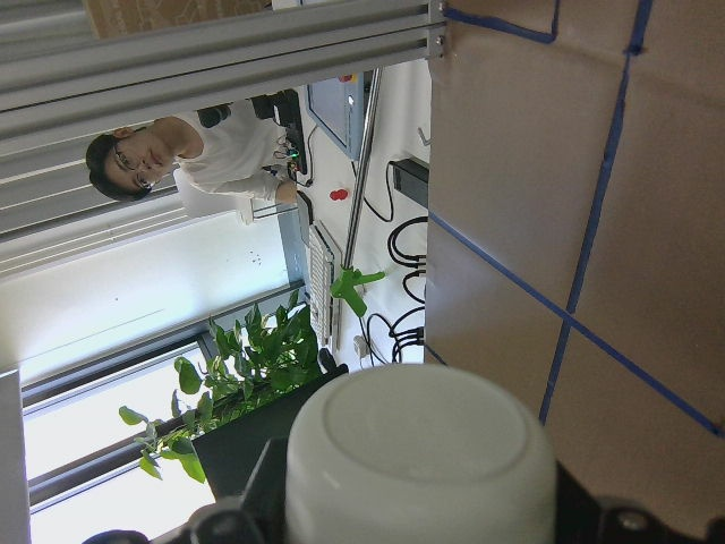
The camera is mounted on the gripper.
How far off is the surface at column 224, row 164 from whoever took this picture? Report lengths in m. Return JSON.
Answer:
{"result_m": 1.595}
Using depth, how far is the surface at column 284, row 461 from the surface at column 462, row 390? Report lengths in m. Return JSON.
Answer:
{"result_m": 0.052}
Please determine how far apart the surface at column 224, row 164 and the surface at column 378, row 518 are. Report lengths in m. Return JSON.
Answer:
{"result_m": 1.605}
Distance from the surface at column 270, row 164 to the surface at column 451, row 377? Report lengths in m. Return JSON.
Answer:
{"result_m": 1.637}
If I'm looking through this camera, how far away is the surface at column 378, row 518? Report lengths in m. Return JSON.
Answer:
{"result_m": 0.095}
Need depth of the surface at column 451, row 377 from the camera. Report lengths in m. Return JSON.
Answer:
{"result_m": 0.128}
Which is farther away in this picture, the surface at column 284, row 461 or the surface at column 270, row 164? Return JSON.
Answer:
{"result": "surface at column 270, row 164"}
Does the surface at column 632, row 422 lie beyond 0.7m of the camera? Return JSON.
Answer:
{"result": false}
